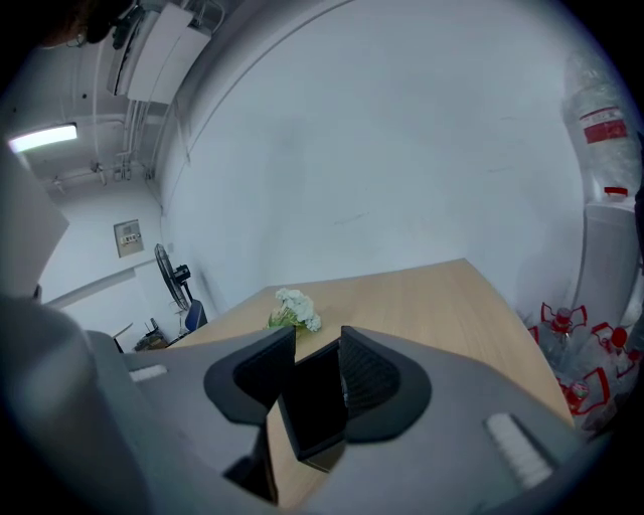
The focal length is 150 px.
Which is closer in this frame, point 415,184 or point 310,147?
point 415,184

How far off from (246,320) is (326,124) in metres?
0.865

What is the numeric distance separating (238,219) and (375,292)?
900 mm

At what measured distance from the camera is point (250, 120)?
675 mm

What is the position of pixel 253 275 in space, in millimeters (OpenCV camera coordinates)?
(-443, 156, 997)

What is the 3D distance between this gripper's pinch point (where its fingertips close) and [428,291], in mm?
384

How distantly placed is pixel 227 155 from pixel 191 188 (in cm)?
75.2

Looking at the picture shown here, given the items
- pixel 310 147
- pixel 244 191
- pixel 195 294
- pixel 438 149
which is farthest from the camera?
pixel 195 294

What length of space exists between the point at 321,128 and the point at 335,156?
5.77 inches

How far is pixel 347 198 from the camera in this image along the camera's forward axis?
1.848 ft

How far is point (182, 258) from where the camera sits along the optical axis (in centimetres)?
185.6

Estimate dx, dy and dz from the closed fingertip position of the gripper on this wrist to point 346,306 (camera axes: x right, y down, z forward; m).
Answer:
(0.093, 0.106, 0.325)

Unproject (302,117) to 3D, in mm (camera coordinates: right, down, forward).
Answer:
(-67, -603, 545)

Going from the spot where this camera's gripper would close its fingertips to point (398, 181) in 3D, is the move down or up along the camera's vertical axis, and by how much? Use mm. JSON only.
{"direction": "up", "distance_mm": 297}

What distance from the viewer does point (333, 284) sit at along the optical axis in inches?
24.84

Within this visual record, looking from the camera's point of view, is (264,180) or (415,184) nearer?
(415,184)

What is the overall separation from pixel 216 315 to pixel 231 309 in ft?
4.597

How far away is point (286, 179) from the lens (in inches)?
26.41

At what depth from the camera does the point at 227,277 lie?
1.202 m

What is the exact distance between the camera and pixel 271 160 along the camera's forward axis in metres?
0.683

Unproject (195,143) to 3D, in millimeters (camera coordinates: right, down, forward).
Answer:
(-1139, -1023, 1010)

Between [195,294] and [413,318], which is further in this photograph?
[195,294]

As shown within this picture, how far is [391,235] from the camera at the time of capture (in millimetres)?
520

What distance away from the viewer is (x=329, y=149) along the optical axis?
54.0 cm

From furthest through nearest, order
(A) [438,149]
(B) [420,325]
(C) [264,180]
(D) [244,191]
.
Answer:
(D) [244,191]
(C) [264,180]
(A) [438,149]
(B) [420,325]

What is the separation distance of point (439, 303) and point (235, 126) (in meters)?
1.300

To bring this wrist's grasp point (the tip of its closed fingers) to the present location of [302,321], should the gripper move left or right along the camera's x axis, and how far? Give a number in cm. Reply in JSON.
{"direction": "left", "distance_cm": 2.9}
